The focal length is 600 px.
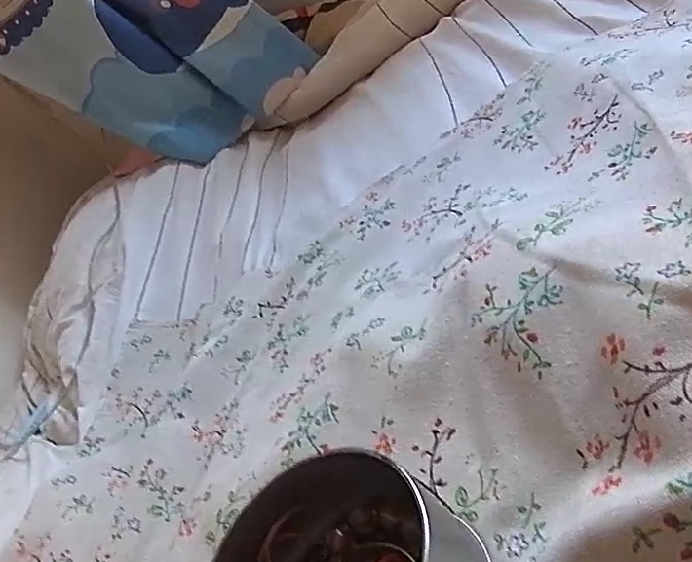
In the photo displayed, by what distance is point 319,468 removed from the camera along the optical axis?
0.22 metres

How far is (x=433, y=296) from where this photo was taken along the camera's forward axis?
0.31 metres

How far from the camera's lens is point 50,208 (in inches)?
42.89

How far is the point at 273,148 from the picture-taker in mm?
848

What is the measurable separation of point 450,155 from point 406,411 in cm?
25.3

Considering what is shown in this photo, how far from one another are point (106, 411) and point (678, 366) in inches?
22.12

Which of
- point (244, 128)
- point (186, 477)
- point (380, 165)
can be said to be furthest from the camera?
point (244, 128)

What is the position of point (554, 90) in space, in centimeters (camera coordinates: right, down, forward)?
(13.9, -13.7, 38.0)

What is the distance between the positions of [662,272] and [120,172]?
3.117 ft

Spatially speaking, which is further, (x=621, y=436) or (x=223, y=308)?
(x=223, y=308)

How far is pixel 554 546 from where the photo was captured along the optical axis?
0.533 feet

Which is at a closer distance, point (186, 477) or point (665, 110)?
point (665, 110)

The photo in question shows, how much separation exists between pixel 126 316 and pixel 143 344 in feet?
0.18

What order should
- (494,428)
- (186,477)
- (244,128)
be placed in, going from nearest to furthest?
(494,428) < (186,477) < (244,128)

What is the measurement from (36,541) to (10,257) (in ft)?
2.30

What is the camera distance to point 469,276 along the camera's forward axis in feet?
0.90

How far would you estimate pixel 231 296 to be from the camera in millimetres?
579

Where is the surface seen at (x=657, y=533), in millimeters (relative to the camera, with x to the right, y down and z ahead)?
(82, 59, 129)

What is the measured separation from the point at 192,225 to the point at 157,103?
250 millimetres

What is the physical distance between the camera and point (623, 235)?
0.702 feet

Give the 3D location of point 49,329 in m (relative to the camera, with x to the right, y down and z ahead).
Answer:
(-0.425, 0.052, 0.792)

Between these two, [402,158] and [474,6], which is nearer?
[402,158]

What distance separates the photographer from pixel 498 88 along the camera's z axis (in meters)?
0.47
